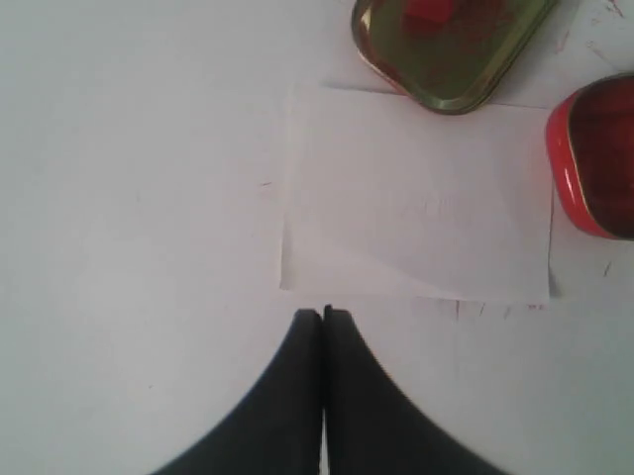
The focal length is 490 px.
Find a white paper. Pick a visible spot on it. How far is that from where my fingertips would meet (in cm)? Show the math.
Where the fingertips would meet: at (322, 345), depth ≈ 12.0 cm
White paper: at (412, 202), depth ≈ 25.6 cm
Forward = object depth - fingertip depth = 25.6 - 12.0 = 13.6 cm
Right of the fingertips ≈ 4.9 cm
Down from the fingertips ≈ -3.9 cm
Straight-line distance = sqrt(forward^2 + right^2 + down^2) = sqrt(13.6^2 + 4.9^2 + (-3.9)^2) = 15.0 cm
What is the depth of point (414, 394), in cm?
25.1
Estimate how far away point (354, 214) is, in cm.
25.4
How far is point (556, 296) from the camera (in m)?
0.260
